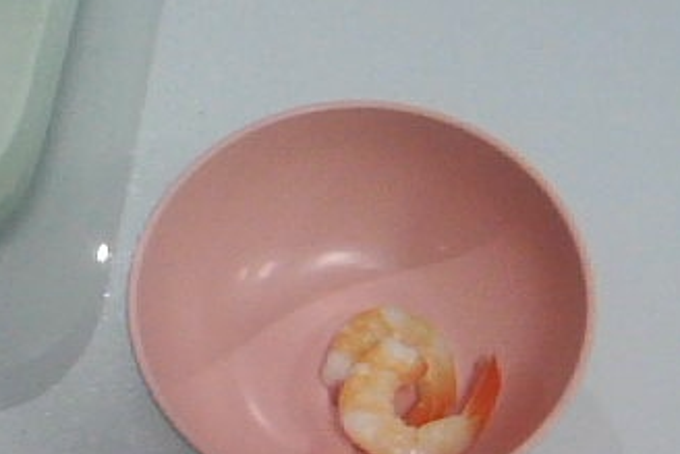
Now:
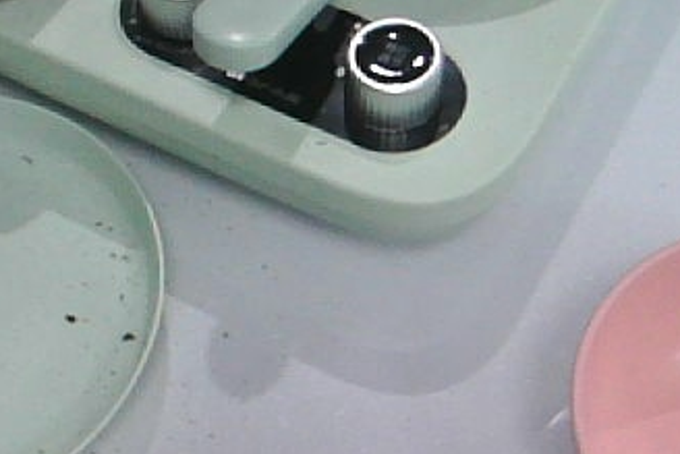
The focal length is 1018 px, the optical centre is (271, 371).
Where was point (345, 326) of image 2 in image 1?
out of view
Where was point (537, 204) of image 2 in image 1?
[90, 170]
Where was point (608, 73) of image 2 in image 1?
[120, 20]
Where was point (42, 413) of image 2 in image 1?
out of view
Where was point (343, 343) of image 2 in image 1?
out of view
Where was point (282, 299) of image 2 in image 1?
out of view
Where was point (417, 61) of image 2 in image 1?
out of view
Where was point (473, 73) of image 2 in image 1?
out of view
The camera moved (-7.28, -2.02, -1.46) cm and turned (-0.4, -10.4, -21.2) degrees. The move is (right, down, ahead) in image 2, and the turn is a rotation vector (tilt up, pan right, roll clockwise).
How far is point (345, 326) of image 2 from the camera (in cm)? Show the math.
Same point in image 1: out of view, so can't triangulate
Estimated depth ≈ 39.2 cm
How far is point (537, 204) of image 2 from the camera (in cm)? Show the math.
Same point in image 1: (90, 170)
Lens distortion: small
Without the rotation = (90, 170) rotated by (0.4, 10.4, 21.2) degrees = (358, 147)
Shift in x = 358 - 537 = -179 px
Pixels from centre = 358 - 271 = 87 px
Depth = (focal length * move right - pixels from centre * move ahead) / shift = (1018 * (-7.28) - 87 * (-1.46)) / (-179) = (-7411.04 - (-127.02)) / (-179) = -7284.02 / (-179) = 40.7 cm
